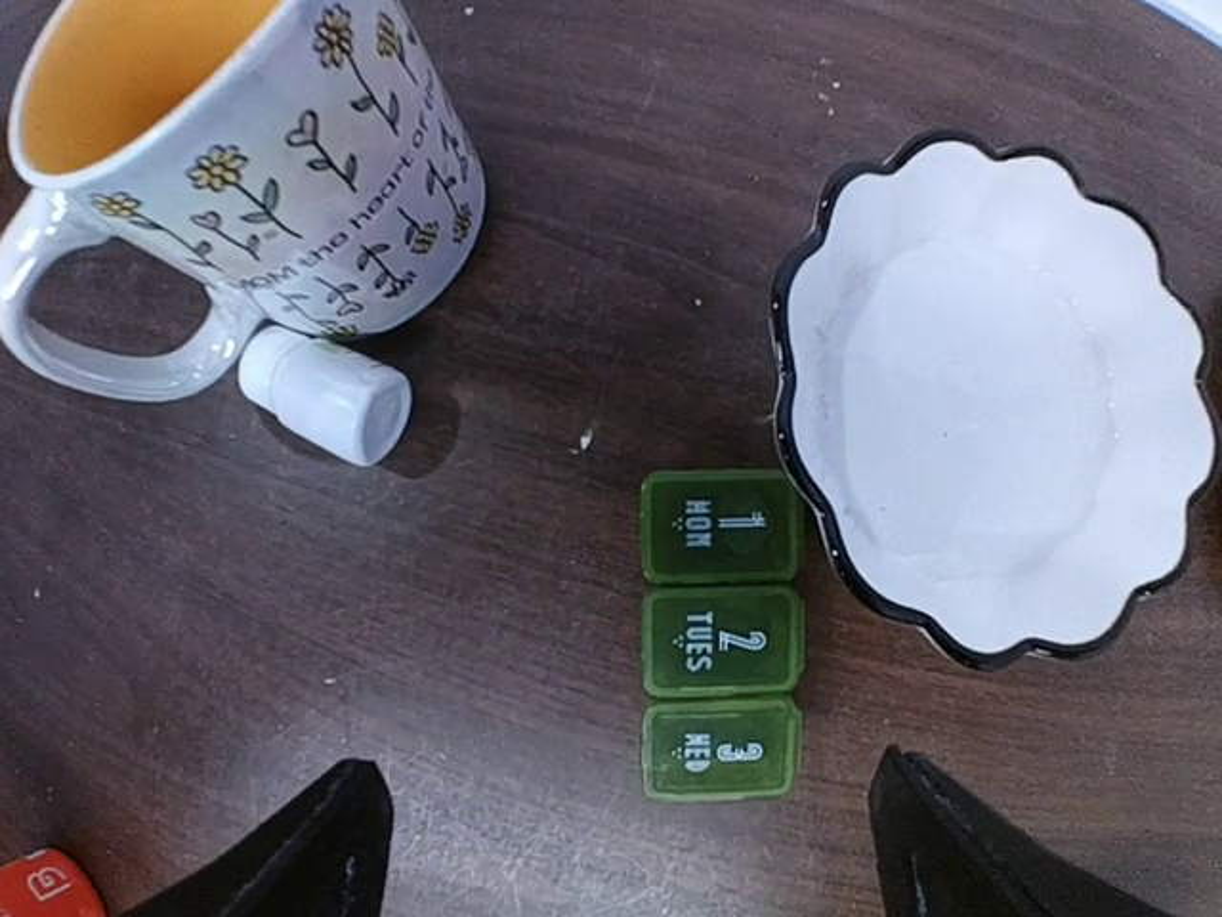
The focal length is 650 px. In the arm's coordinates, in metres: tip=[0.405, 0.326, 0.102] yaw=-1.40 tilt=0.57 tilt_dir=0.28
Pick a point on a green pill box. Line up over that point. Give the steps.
Green pill box: pixel (722, 640)
Going straight down, the gripper lands at: (649, 707)
Error right in the image ~ 0.018 m
Error up in the image ~ 0.017 m
Image right, in the arm's axes = (cos(yaw), sin(yaw)) = (cos(-1.40), sin(-1.40)) = (0.170, -0.985)
Image up, in the arm's axes = (-sin(yaw), cos(yaw)) = (0.985, 0.170)
Move = error right * image right + error up * image up = 0.018 * (0.170, -0.985) + 0.017 * (0.985, 0.170) = (0.020, -0.015) m
Target = tip + move = (0.405, 0.326) + (0.020, -0.015) = (0.425, 0.311) m
Length of the move = sqrt(0.020**2 + (-0.015)**2) = 0.025 m
Lined up already (within 0.02 m)? 0.025 >= 0.02, so no
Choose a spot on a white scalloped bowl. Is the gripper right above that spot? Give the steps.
White scalloped bowl: pixel (995, 428)
Going straight down, the gripper lands at: (649, 707)
Error right in the image ~ 0.105 m
Error up in the image ~ 0.071 m
Image right, in the arm's axes = (cos(yaw), sin(yaw)) = (cos(-1.40), sin(-1.40)) = (0.170, -0.985)
Image up, in the arm's axes = (-sin(yaw), cos(yaw)) = (0.985, 0.170)
Move = error right * image right + error up * image up = 0.105 * (0.170, -0.985) + 0.071 * (0.985, 0.170) = (0.088, -0.091) m
Target = tip + move = (0.405, 0.326) + (0.088, -0.091) = (0.493, 0.235) m
Length of the move = sqrt(0.088**2 + (-0.091)**2) = 0.127 m
Lined up (within 0.02 m)? 0.127 >= 0.02, so no
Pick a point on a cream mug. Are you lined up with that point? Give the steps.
Cream mug: pixel (273, 144)
Going straight down, the gripper lands at: (649, 707)
Error right in the image ~ -0.062 m
Error up in the image ~ 0.112 m
Image right, in the arm's axes = (cos(yaw), sin(yaw)) = (cos(-1.40), sin(-1.40)) = (0.170, -0.985)
Image up, in the arm's axes = (-sin(yaw), cos(yaw)) = (0.985, 0.170)
Move = error right * image right + error up * image up = -0.062 * (0.170, -0.985) + 0.112 * (0.985, 0.170) = (0.100, 0.080) m
Target = tip + move = (0.405, 0.326) + (0.100, 0.080) = (0.505, 0.406) m
Length of the move = sqrt(0.100**2 + 0.080**2) = 0.128 m
Lined up (within 0.02 m)? 0.128 >= 0.02, so no
